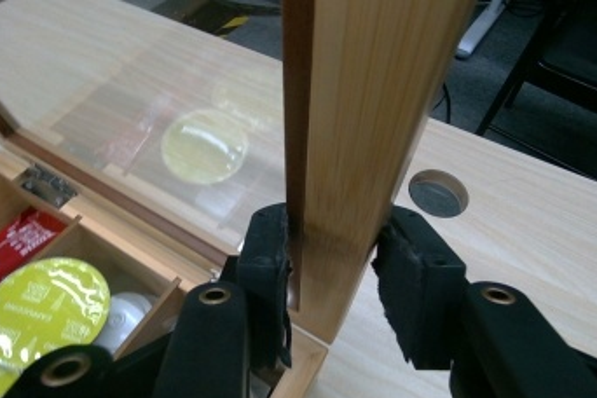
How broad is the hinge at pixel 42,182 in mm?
16 mm.
